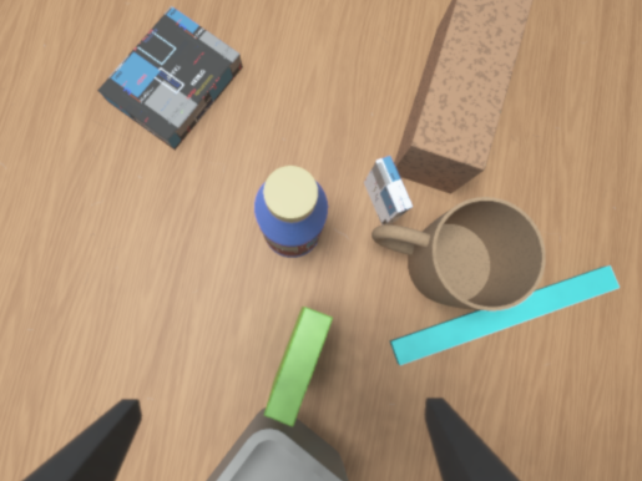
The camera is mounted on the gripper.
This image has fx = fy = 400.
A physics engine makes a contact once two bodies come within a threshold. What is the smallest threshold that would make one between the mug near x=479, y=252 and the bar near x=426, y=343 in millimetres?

9 millimeters

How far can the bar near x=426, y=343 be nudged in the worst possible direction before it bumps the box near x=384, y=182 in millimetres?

91 millimeters

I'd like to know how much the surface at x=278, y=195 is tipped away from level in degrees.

0°

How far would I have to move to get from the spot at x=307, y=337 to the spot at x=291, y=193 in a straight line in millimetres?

81 millimeters

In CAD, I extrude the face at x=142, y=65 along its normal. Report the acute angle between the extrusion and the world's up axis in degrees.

0°

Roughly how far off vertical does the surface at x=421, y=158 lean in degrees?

0°

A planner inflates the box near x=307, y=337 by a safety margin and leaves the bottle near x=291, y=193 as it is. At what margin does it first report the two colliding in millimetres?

40 millimeters

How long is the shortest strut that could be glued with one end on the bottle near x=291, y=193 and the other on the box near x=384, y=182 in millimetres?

48 millimeters

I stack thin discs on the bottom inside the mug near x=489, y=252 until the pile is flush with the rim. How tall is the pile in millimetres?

65 millimeters

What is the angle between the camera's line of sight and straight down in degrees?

10°

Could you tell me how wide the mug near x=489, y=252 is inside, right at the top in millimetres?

71 millimeters

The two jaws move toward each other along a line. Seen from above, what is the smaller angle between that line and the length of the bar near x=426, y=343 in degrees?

18°

